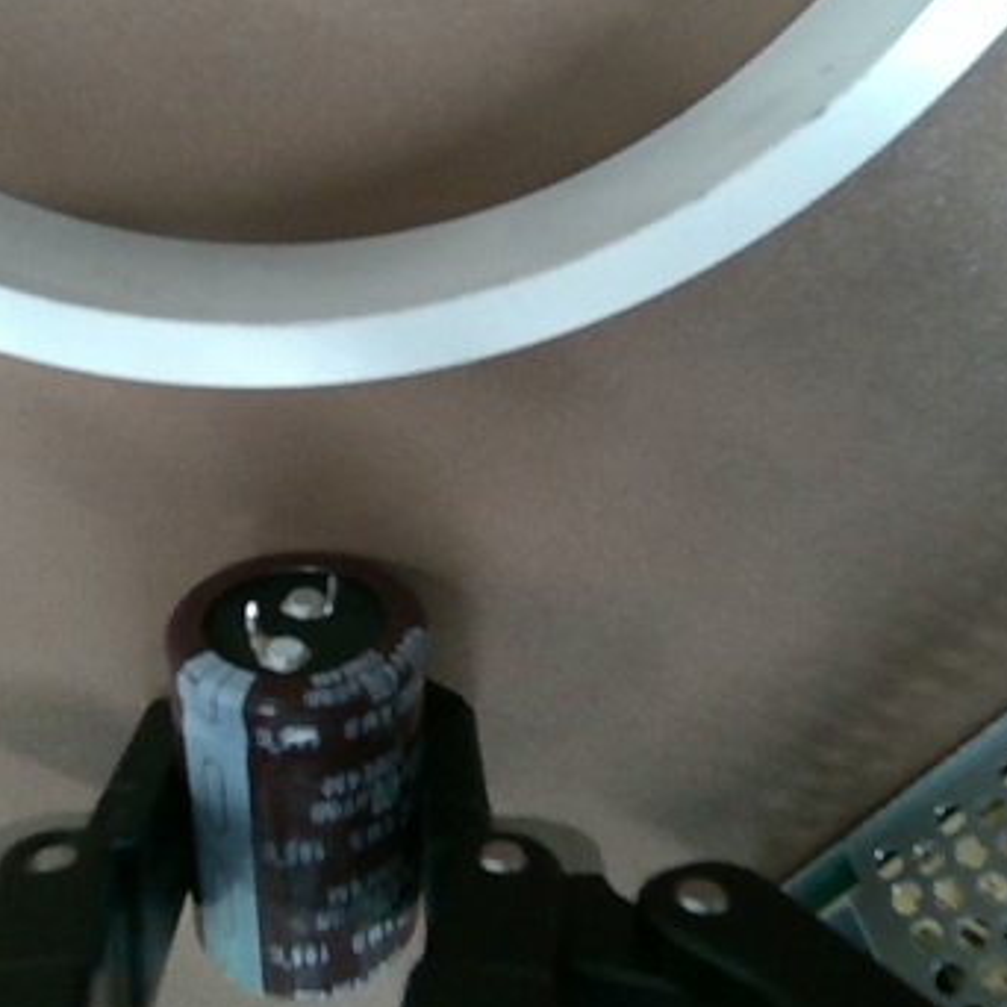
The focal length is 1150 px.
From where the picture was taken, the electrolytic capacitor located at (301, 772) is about 12.7 centimeters away.
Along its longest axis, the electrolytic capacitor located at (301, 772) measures 5.3 centimeters.
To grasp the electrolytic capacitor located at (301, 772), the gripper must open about 2.8 centimeters.
